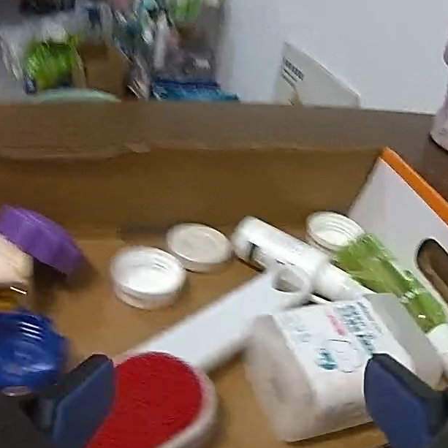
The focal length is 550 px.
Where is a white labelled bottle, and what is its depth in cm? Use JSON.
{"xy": [331, 362], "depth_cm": 24.4}
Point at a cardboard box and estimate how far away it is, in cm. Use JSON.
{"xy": [156, 173], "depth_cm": 34.6}
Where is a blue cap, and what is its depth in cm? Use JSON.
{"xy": [10, 348], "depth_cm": 25.1}
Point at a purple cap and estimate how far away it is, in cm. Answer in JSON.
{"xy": [39, 233], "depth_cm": 28.5}
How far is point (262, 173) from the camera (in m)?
0.37
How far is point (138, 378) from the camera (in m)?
0.23
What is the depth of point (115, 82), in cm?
218.4
